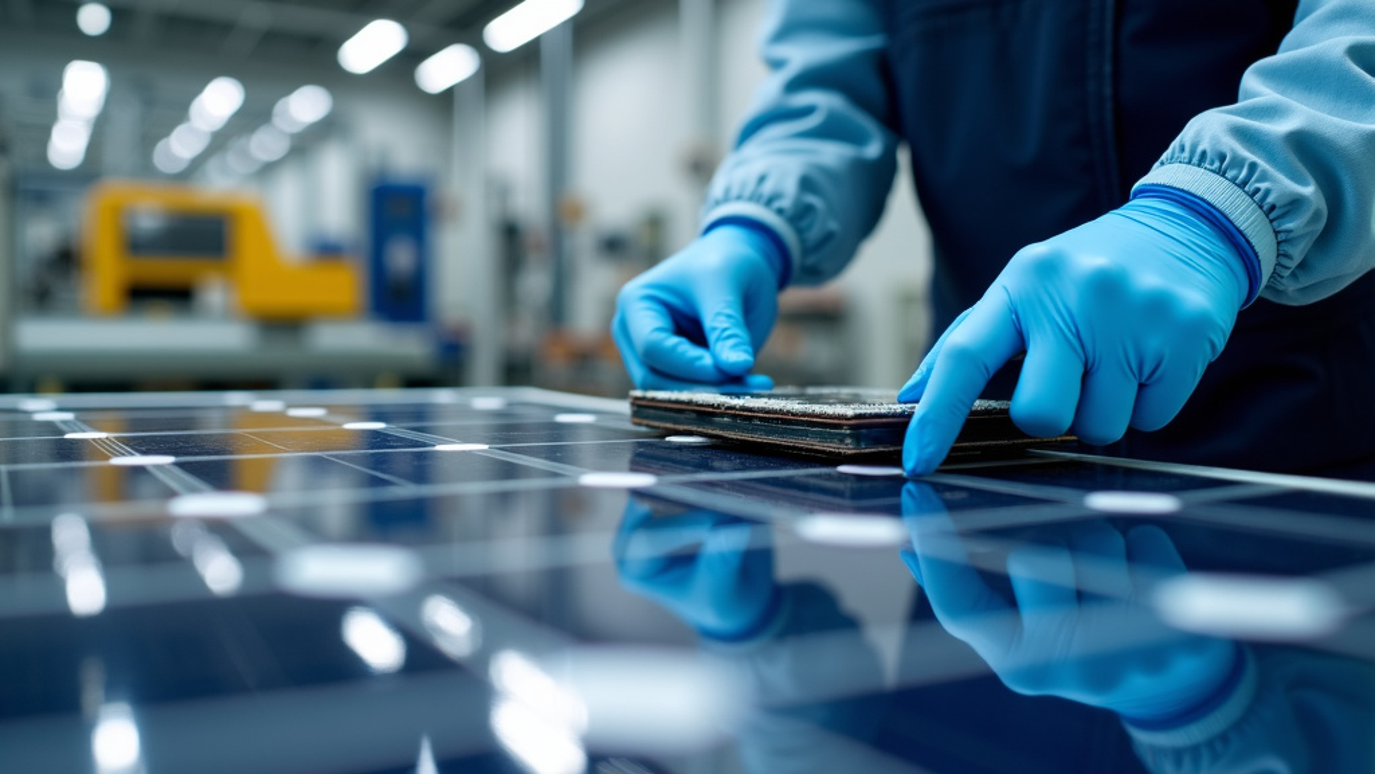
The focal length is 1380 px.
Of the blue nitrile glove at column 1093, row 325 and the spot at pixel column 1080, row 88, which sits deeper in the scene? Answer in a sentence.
The spot at pixel column 1080, row 88 is farther.

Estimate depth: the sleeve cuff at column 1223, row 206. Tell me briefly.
Depth: 64.9 cm.

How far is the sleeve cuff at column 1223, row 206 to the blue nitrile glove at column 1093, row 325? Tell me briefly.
Roughly 10.0 cm.

